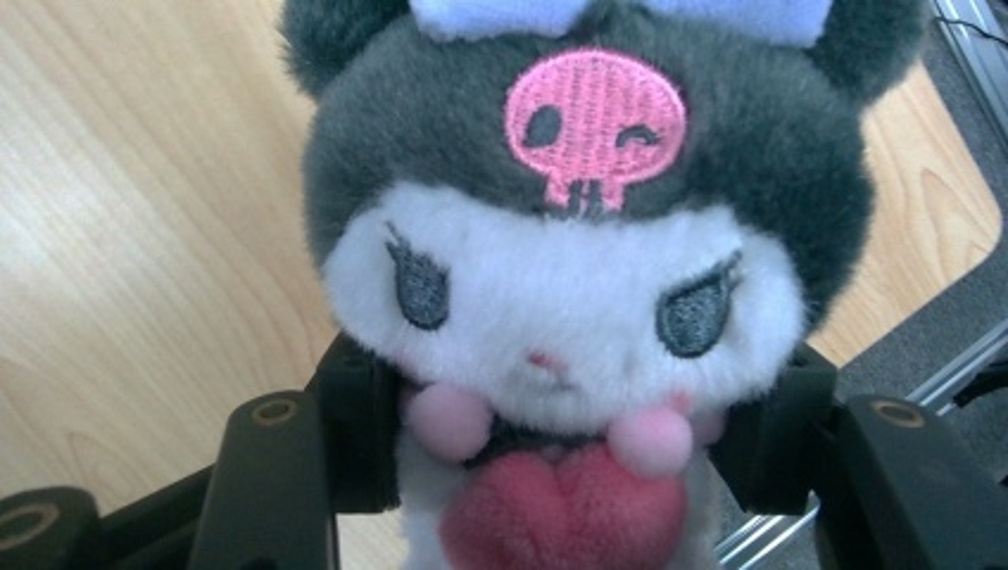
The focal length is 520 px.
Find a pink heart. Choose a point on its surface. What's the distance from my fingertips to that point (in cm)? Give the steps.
Where the fingertips would meet: at (544, 314), depth ~ 11.2 cm
Pink heart: at (571, 516), depth ~ 6.4 cm
Forward = object depth - fingertip depth = 6.4 - 11.2 = -4.8 cm
Right of the fingertips ~ 0.0 cm
Down from the fingertips ~ 2.2 cm
Straight-line distance = sqrt(forward**2 + right**2 + down**2) = sqrt((-4.8)**2 + 0.0**2 + 2.2**2) = 5.3 cm
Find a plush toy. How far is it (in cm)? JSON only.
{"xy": [590, 184], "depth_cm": 5.6}
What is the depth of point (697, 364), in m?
0.064
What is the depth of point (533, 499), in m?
0.065
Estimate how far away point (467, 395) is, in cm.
6.9
